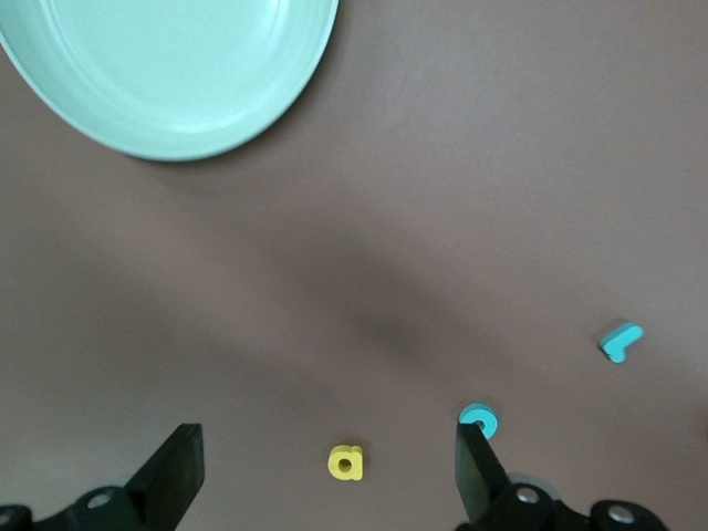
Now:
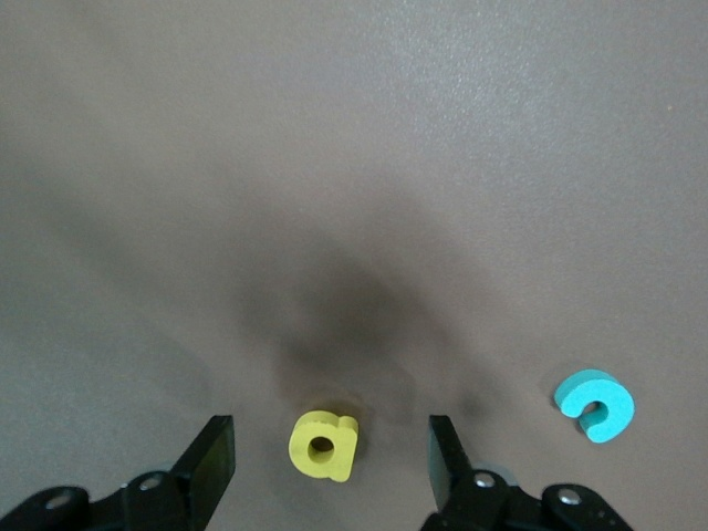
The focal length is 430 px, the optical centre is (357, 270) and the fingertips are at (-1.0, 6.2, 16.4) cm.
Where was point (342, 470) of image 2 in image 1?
[357, 474]
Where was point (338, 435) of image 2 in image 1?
[352, 456]
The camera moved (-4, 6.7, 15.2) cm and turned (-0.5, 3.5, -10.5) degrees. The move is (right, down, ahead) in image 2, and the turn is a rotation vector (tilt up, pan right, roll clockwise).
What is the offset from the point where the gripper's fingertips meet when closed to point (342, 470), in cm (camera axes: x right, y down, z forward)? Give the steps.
Same point in image 1: (357, 474)
Lens distortion: small
Corrected for the turn = (357, 474) rotated by (0.5, -3.5, 10.5) degrees = (294, 465)
Shift in x = 294 - 342 = -48 px
Pixels from centre = 294 - 357 = -63 px
Depth = (focal length * move right - pixels from centre * move ahead) / shift = (430 * (-4) - (-63) * 15.2) / (-48) = (-1720 - (-957.6)) / (-48) = -762.4 / (-48) = 15.9 cm
Right of the camera = (x - centre x) * depth / focal length = (342 - 357) * 15.9 / 430 = -0.6 cm
Down from the camera = (y - centre y) * depth / focal length = (470 - 270) * 15.9 / 430 = 7.4 cm
From the fingertips = (right, down, depth) - fingertips = (-0.6, 7.4, 15.9) - (-1.0, 6.2, 16.4) = (0.4, 1.2, -0.5) cm
Between the fingers? maybe
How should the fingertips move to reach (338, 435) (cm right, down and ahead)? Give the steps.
Same point in image 1: (352, 456)
Lens distortion: small
Corrected for the turn = (352, 456) rotated by (0.5, -3.5, 10.5) degrees = (292, 446)
Shift in x = 292 - 338 = -46 px
Pixels from centre = 292 - 357 = -65 px
Depth = (focal length * move right - pixels from centre * move ahead) / shift = (430 * (-4) - (-65) * 15.2) / (-46) = (-1720 - (-988)) / (-46) = -732 / (-46) = 15.9 cm
Right of the camera = (x - centre x) * depth / focal length = (338 - 357) * 15.9 / 430 = -0.7 cm
Down from the camera = (y - centre y) * depth / focal length = (435 - 270) * 15.9 / 430 = 6.1 cm
From the fingertips = (right, down, depth) - fingertips = (-0.7, 6.1, 15.9) - (-1.0, 6.2, 16.4) = (0.3, -0.1, -0.5) cm
Between the fingers? yes
